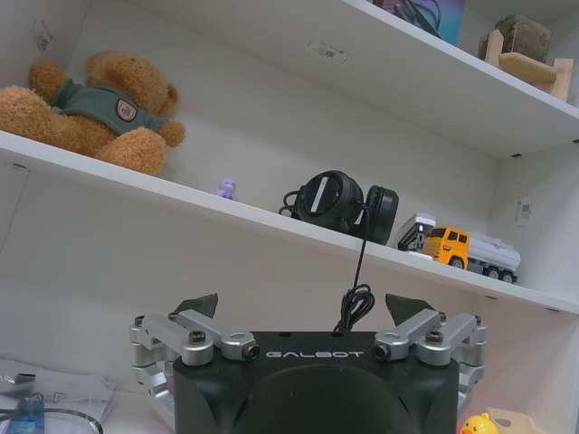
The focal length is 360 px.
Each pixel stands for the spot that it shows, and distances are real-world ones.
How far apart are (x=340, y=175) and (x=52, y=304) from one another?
0.519 m

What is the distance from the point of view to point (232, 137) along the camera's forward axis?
686mm

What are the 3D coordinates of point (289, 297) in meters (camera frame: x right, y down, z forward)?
(0.007, 0.157, 0.706)

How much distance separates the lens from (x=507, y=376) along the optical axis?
2.353 ft

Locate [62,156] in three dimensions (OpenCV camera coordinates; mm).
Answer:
(-247, -69, 389)

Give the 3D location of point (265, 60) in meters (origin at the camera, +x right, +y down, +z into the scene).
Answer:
(-0.040, -0.318, 0.702)

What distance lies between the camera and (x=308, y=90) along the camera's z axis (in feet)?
2.415

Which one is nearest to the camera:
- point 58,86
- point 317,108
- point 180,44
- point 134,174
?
point 134,174

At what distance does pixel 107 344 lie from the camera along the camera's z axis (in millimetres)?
607

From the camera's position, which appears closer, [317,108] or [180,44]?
[180,44]

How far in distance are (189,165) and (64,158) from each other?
0.918 ft

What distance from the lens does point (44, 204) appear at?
0.587 metres

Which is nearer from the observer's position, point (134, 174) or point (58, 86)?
point (134, 174)

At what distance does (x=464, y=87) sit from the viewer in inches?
24.77

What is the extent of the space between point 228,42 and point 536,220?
28.92 inches

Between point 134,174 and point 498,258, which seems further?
point 498,258

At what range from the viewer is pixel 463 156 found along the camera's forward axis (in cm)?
85.1

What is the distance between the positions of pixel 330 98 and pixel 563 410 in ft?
2.365

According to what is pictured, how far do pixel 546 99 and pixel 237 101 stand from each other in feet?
1.828

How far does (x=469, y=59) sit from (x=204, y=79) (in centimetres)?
46.3

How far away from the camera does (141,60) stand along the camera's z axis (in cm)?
54.3

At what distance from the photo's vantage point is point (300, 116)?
729 mm

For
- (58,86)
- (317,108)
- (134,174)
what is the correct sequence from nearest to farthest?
1. (134,174)
2. (58,86)
3. (317,108)
